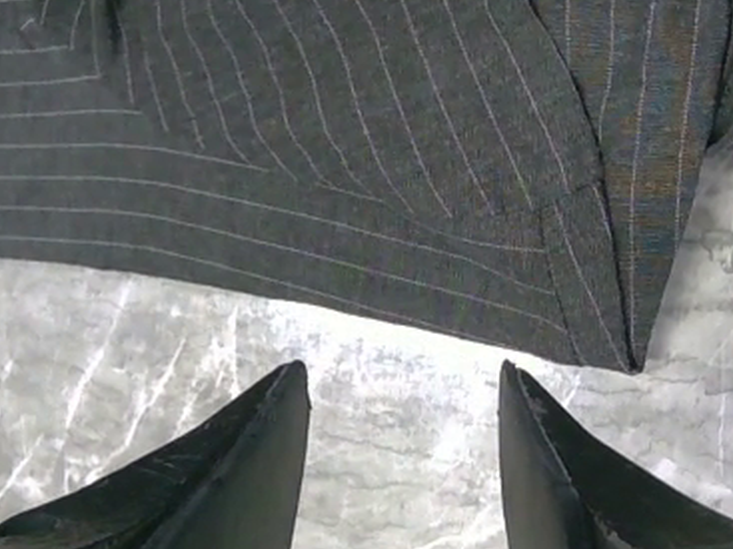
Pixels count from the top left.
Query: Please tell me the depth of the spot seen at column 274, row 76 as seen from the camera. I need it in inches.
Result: Depth: 9.8 in.
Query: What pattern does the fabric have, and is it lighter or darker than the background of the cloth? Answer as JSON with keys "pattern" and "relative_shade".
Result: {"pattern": "thin stripes", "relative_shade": "lighter"}
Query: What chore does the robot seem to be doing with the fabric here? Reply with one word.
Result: Folding
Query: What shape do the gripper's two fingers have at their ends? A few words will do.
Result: Tapered, narrowing to blunt tips
